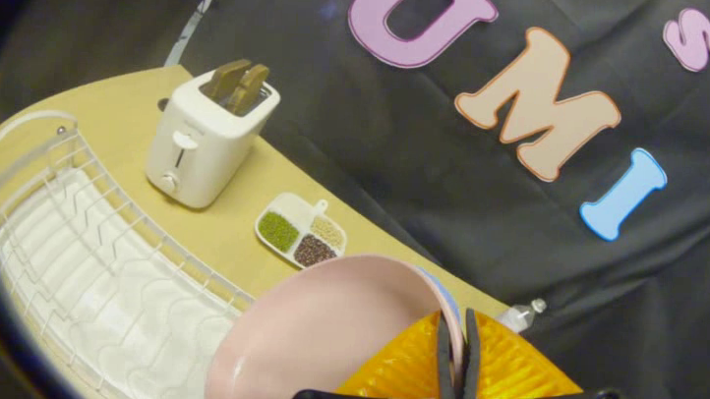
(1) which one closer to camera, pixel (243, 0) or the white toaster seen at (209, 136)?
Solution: the white toaster seen at (209, 136)
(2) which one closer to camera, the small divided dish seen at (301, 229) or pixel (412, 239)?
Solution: the small divided dish seen at (301, 229)
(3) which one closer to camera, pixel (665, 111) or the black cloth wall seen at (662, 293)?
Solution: pixel (665, 111)
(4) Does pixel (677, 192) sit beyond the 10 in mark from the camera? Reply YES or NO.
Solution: YES
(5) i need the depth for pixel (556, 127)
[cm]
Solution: 63.0 cm
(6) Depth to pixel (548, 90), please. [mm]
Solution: 598 mm
